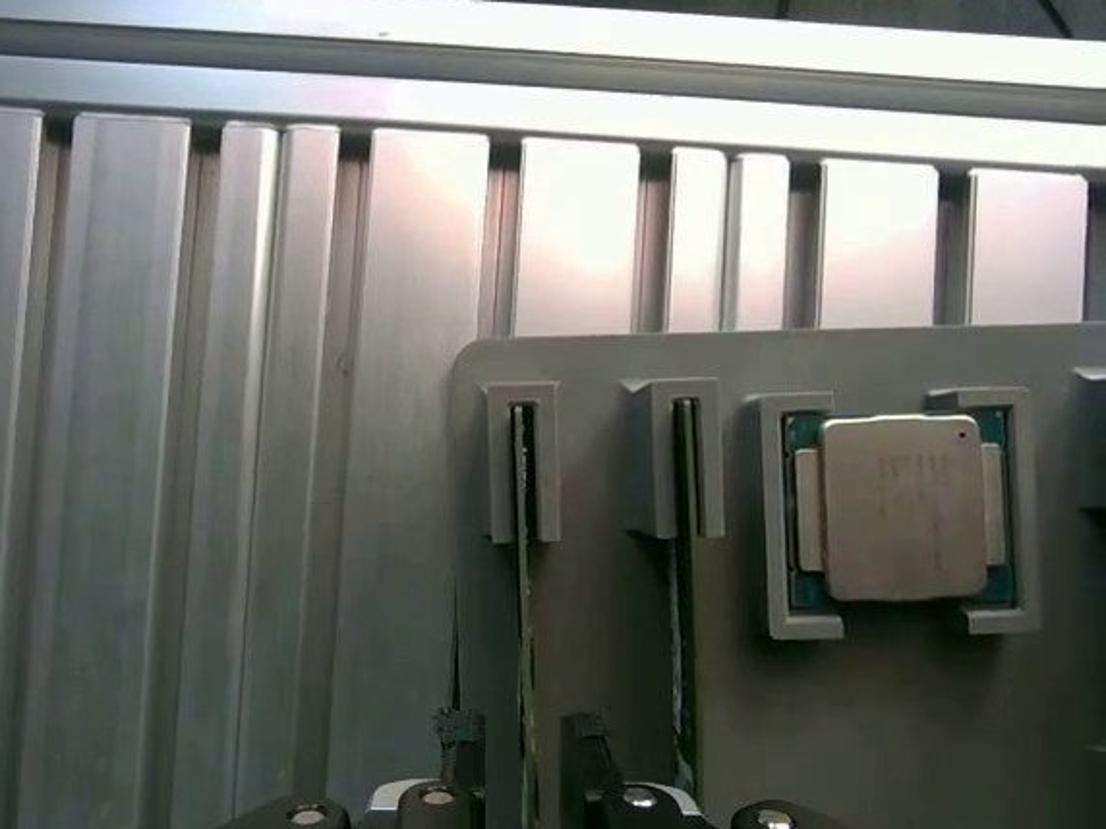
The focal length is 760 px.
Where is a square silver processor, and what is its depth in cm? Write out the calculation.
Pixel: (902, 476)
Edge pixels: (902, 416), (906, 599)
Apparent span = √((906 − 902)² + (599 − 416)²) = 183 px
Actual span ≈ 4.3 cm
Depth = focal length × actual span / apparent span = 760 × 4.3 / 183 = 17.9 cm
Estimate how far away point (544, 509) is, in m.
0.169
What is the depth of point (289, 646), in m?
0.193
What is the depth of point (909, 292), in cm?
19.8
